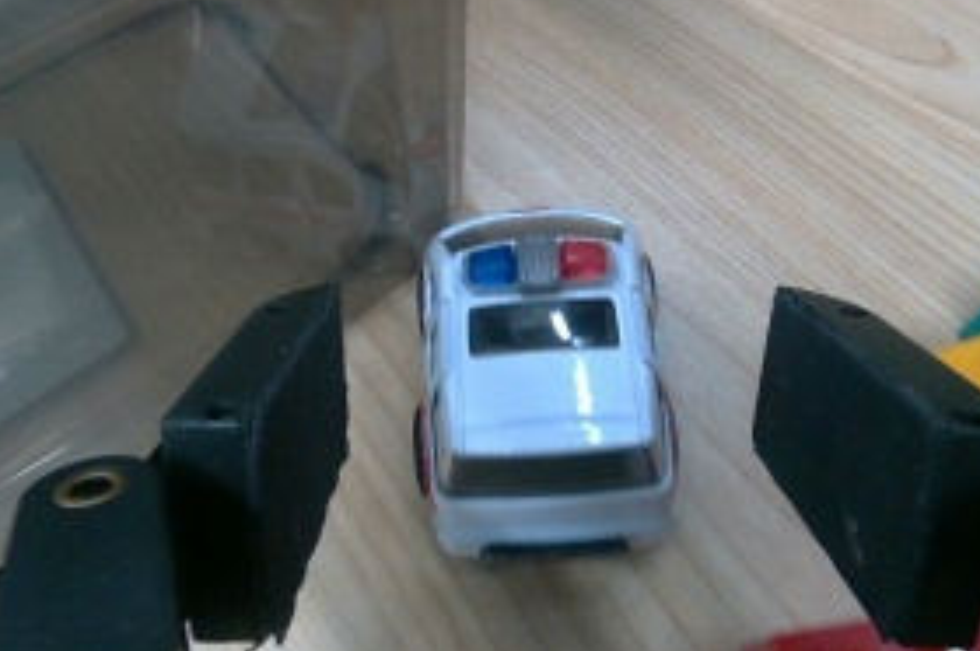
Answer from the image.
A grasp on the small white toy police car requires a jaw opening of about 2.8 cm.
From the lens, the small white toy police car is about 9.2 cm away.
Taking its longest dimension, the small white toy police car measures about 4.6 cm.
